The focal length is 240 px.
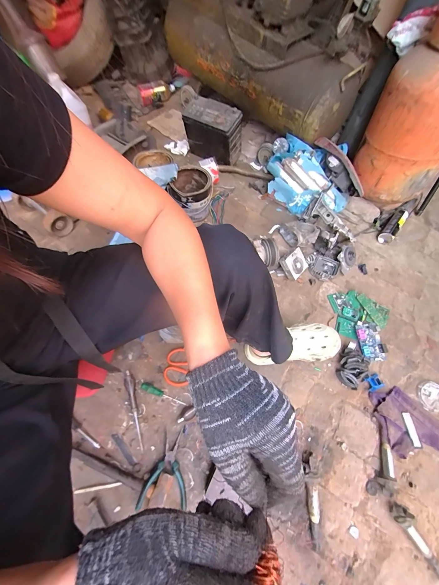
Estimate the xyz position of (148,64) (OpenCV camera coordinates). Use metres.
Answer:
(-0.401, -1.281, 1.325)

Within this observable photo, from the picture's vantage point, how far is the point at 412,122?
71.0cm

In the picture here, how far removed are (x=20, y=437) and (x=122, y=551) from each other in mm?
284

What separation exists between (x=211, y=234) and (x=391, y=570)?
84.2 centimetres

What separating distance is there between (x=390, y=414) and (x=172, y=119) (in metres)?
1.619

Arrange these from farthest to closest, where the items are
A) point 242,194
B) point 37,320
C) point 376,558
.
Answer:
point 242,194
point 376,558
point 37,320

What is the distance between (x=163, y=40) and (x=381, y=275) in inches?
66.01

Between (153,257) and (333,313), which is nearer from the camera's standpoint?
(153,257)

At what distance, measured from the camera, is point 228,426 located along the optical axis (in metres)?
0.190

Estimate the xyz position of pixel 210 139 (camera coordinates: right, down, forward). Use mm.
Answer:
(-43, -735, 1133)

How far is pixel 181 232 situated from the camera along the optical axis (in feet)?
0.960

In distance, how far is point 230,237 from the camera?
14.05 inches

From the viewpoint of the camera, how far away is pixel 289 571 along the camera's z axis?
1.726ft

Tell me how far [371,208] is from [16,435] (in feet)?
4.206

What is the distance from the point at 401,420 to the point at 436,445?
0.101 metres

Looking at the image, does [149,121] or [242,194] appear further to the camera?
[149,121]

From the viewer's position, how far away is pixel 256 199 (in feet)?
3.532

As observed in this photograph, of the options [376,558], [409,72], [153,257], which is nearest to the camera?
[153,257]

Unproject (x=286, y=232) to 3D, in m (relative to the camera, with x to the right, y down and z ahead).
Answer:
(0.267, -0.241, 0.940)

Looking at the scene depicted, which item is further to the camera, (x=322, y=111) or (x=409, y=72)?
(x=322, y=111)

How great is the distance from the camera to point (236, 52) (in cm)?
97.7

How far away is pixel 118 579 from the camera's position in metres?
0.147

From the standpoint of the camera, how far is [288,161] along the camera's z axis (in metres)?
0.947
